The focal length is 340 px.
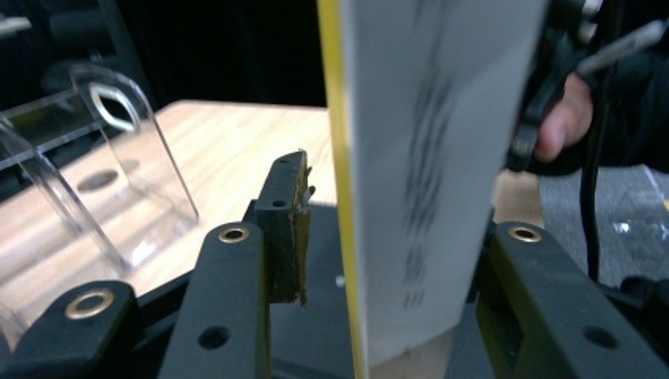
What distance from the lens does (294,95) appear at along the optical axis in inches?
56.06

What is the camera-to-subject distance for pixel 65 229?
1.190 feet

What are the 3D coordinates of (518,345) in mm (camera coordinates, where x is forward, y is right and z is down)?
(70, 38, 32)

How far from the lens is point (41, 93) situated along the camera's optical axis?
1788 mm

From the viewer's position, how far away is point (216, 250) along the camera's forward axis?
7.0cm

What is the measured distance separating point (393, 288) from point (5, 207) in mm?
546

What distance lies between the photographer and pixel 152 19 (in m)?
1.300

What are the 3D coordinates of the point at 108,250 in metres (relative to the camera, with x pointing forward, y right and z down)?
(0.291, -0.194, 0.052)

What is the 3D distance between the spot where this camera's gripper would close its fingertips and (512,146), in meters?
0.100

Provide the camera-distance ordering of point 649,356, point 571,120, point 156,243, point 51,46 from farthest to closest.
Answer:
point 51,46, point 156,243, point 571,120, point 649,356

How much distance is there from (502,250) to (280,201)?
5.2 centimetres

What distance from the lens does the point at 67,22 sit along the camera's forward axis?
5.945 feet

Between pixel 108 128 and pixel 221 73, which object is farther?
pixel 221 73

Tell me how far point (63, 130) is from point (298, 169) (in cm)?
36.2

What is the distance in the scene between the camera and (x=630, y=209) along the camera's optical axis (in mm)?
1159

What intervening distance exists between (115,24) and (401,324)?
1575 mm

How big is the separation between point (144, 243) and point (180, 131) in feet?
0.846

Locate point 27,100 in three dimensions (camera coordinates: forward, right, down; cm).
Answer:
(170.7, -154.1, -45.0)

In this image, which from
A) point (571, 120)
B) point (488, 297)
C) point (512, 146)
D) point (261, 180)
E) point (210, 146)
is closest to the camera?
point (488, 297)

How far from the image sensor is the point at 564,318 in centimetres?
5.3

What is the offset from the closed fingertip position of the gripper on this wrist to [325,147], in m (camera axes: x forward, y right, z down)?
(0.340, -0.021, -0.058)

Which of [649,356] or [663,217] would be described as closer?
[649,356]

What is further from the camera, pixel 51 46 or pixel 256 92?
pixel 51 46

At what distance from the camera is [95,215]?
1.243 feet

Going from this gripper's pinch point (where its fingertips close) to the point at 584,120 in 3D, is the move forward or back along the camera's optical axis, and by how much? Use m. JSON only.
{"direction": "forward", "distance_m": 0.100}

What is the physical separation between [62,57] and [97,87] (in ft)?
7.142

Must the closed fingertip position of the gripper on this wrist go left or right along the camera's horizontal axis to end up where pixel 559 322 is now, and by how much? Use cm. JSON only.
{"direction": "right", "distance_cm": 2.5}
